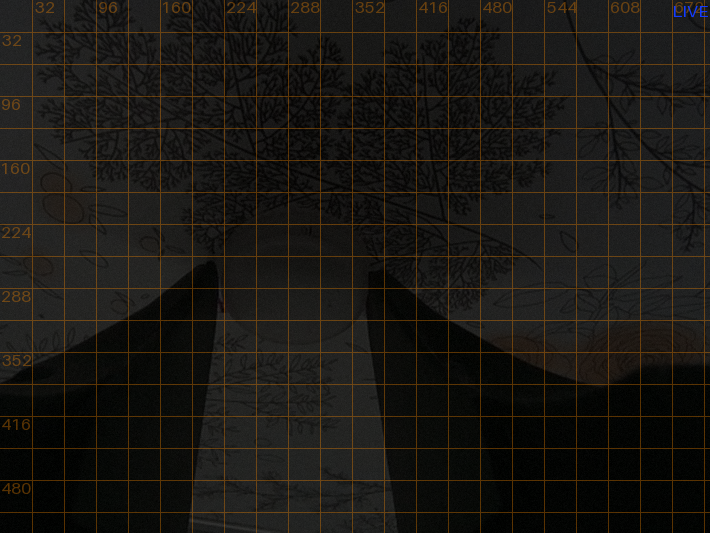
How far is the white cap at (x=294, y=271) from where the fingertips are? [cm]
1.5 cm
